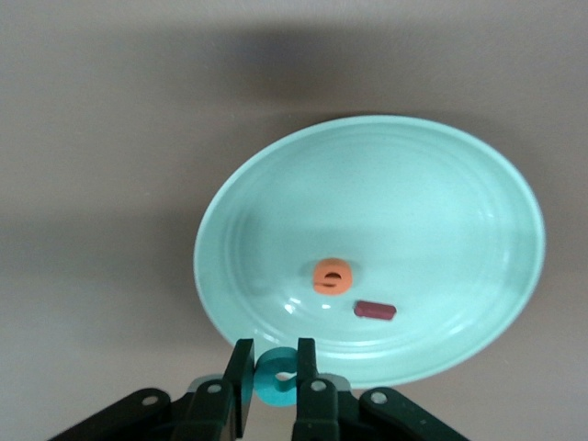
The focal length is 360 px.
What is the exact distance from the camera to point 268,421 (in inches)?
13.03

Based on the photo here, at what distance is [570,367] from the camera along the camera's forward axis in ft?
0.924

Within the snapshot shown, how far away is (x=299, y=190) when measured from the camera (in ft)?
0.648

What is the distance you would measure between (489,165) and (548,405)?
0.864 ft

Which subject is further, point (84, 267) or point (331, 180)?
point (84, 267)

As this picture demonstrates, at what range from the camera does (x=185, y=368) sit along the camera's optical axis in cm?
29.2

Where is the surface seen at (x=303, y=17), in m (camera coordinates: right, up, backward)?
(0.003, 0.093, -0.159)

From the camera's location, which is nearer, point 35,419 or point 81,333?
point 81,333

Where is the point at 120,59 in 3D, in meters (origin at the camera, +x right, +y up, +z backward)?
(-0.084, 0.079, -0.169)

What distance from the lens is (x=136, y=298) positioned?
0.823 feet

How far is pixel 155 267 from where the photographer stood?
236 mm

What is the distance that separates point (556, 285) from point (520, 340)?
0.055 m

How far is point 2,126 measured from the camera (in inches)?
7.37

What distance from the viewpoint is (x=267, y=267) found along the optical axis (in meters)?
0.227

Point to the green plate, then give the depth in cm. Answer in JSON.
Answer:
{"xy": [441, 211], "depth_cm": 20.3}

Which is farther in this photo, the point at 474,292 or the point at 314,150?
the point at 474,292

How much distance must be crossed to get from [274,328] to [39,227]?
6.45 inches

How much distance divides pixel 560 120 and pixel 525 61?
0.128 ft
